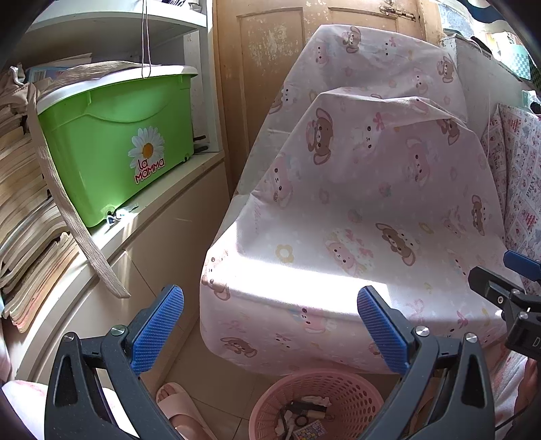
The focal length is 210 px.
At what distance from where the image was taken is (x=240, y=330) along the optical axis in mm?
300

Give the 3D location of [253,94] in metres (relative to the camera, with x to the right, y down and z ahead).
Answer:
(-0.056, -0.468, 0.633)

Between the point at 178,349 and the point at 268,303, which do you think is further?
the point at 178,349

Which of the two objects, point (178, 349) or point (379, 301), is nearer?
point (379, 301)

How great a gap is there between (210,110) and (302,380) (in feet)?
2.320

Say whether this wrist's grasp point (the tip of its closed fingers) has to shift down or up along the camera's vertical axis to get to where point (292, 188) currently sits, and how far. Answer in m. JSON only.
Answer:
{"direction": "up", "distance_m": 0.097}

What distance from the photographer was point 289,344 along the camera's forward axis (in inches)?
11.74

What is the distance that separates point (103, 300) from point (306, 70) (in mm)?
626

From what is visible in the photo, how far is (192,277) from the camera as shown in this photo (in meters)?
0.552

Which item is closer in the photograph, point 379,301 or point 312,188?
point 379,301

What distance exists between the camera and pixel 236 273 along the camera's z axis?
0.248 meters

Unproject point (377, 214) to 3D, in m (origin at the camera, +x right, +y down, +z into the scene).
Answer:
(0.191, -0.020, 0.330)

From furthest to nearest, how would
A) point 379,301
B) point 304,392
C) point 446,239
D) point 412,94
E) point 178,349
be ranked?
point 178,349 → point 304,392 → point 412,94 → point 446,239 → point 379,301

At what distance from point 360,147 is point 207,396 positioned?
689mm

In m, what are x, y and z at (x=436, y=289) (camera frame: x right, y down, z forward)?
(0.222, 0.083, 0.199)

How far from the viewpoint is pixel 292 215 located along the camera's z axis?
329 mm

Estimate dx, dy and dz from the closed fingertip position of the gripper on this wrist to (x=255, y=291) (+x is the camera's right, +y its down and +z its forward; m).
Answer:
(-0.015, 0.039, 0.097)

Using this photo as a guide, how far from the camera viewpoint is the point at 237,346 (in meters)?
0.339

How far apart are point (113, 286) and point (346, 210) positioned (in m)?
0.429

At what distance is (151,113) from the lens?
0.353 meters

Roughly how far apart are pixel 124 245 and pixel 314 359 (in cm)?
40.8

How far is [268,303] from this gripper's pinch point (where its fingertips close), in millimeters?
104

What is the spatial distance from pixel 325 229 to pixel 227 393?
512mm

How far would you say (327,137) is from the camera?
0.326 m

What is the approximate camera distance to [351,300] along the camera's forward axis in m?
0.209

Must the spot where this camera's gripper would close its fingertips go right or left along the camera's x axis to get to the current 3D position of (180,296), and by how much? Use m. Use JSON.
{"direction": "left", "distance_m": 0.048}

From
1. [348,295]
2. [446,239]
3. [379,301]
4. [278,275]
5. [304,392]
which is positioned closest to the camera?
[379,301]
